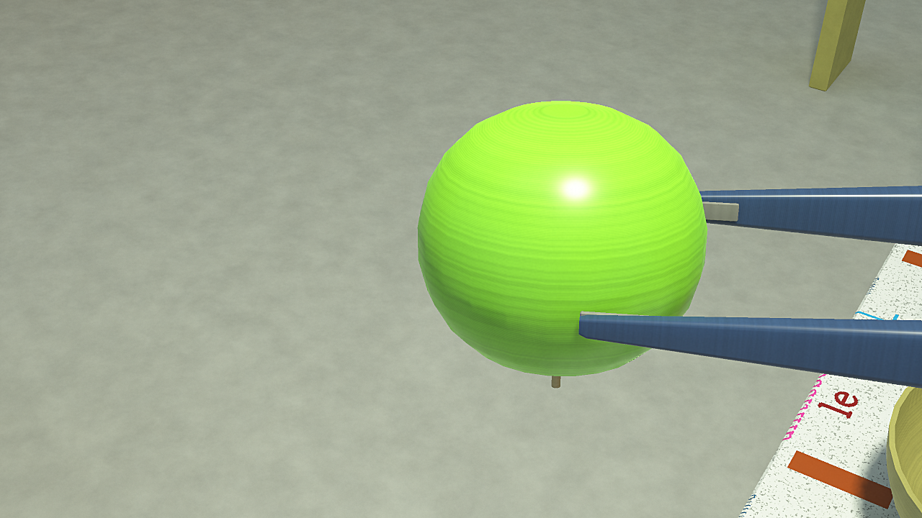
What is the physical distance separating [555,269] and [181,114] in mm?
2492

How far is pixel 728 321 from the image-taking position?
0.27 m

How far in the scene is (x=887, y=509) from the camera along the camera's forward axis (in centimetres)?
67.8

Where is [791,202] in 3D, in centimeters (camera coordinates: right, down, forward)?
(9.5, -1.6, 34.3)

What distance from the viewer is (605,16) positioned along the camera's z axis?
316.3 centimetres

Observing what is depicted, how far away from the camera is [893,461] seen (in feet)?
2.00

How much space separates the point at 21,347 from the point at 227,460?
0.46 metres

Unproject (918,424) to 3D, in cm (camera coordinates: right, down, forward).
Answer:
(25.8, 9.3, 67.3)

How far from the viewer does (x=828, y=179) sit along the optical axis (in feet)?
8.29

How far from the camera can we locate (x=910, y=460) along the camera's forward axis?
0.67 metres

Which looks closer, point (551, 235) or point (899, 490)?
point (551, 235)

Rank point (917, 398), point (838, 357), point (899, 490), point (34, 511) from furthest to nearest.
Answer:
point (34, 511)
point (917, 398)
point (899, 490)
point (838, 357)

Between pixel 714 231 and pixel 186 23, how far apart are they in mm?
1490

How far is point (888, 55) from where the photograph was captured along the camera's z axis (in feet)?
9.93

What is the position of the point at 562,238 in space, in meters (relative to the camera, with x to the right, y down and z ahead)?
(0.024, -0.005, 0.279)

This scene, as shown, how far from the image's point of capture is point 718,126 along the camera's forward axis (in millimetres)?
2700

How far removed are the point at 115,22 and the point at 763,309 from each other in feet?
5.95

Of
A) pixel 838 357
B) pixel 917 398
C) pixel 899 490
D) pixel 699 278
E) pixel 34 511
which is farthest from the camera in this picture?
pixel 34 511

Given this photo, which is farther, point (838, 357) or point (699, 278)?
point (699, 278)

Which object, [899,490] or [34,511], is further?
[34,511]

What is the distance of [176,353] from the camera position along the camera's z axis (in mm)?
2006

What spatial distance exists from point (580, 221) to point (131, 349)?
183.4 centimetres

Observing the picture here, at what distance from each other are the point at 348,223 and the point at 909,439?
1743 millimetres
